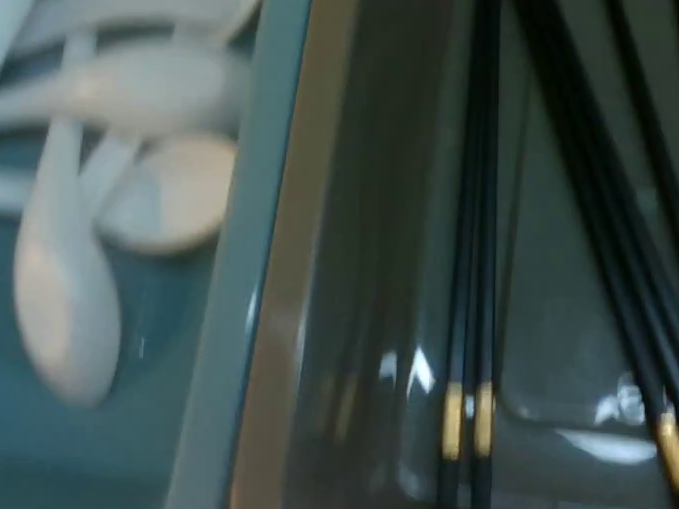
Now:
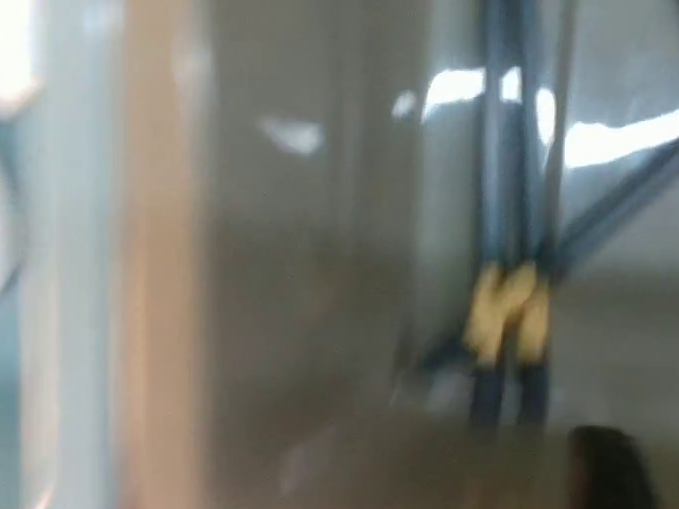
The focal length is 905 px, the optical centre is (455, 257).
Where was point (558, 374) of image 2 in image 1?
[498, 464]
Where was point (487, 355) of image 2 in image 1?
[450, 446]
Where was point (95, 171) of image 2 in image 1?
[254, 274]
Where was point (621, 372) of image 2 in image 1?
[541, 463]
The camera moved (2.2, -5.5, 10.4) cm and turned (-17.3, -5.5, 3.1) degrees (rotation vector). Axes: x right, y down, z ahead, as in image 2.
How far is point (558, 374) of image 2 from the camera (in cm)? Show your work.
Match in image 1: (498, 464)
Lens distortion: small
Without the rotation = (498, 464) rotated by (17.3, 5.5, -3.1) degrees = (588, 183)
Disparity in y = 183 - 374 = -191 px
Pixels from centre = 183 - 257 = -74 px
Depth = (focal length × move down - pixels from centre × move ahead) / disparity = (905 × (-5.5) - (-74) × 10.4) / (-191) = (-4977.5 - (-769.6)) / (-191) = -4207.9 / (-191) = 22.0 cm
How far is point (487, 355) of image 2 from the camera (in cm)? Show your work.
Match in image 1: (450, 446)
Lens distortion: small
Without the rotation = (450, 446) rotated by (17.3, 5.5, -3.1) degrees = (540, 168)
Disparity in y = 168 - 355 = -187 px
Pixels from centre = 168 - 257 = -89 px
Depth = (focal length × move down - pixels from centre × move ahead) / disparity = (905 × (-5.5) - (-89) × 10.4) / (-187) = (-4977.5 - (-925.6)) / (-187) = -4051.9 / (-187) = 21.7 cm
